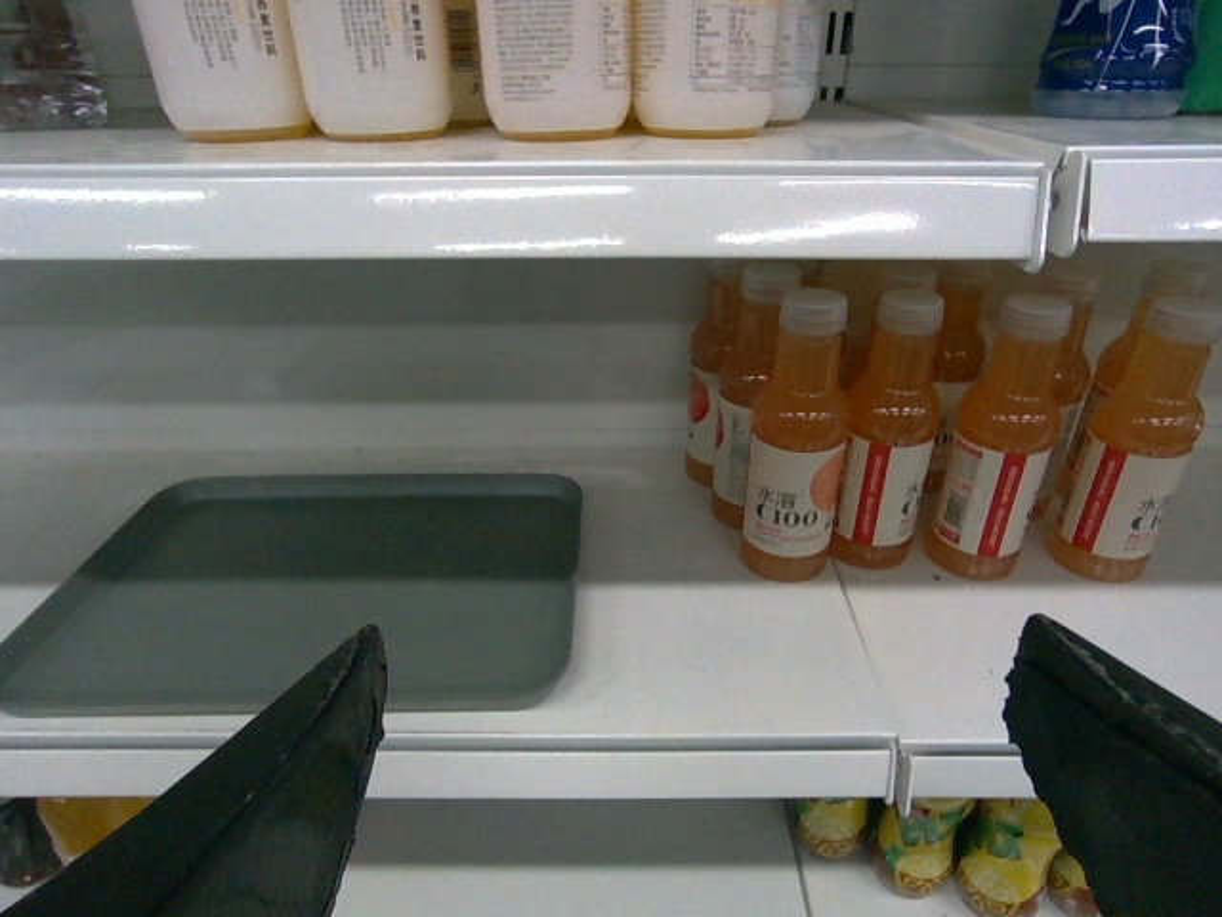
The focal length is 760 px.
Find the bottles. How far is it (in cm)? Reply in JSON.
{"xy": [900, 449], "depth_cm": 50.4}
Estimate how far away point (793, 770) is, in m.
0.416
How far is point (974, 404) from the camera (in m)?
0.506
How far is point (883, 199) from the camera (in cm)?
27.5
